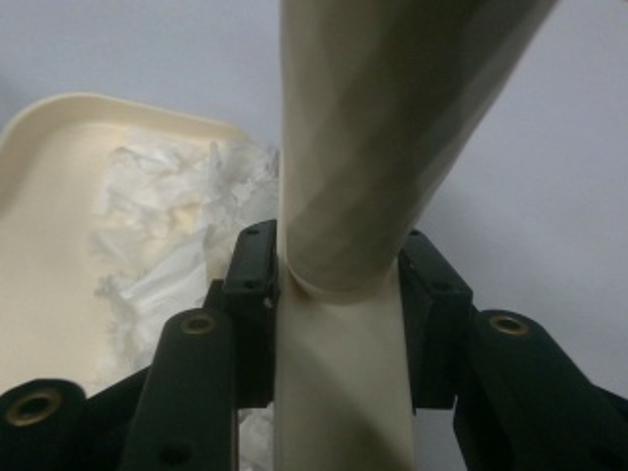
- Guess how far the spot at (95,269) is from the lens. I need it in inches. Roughly is fine.
- ~7 inches
- Please estimate how far the spot at (106,165) lies from the spot at (305,228). I need it in inches. Roughly is fine.
- ~6 inches
- Compute the norm of the vector from the spot at (110,344) to the spot at (570,75). I need it in inches. Roughly is fine.
- ~10 inches
- How far does the camera sit from the spot at (305,228)? I need it in inches. Roughly is fine.
- ~3 inches
- Kindly provide the distance between the spot at (236,40) and the spot at (426,371). I need it in inches. Roughly is fine.
- ~9 inches
- which one closer to camera, the spot at (110,344) or the spot at (236,40)?
- the spot at (110,344)
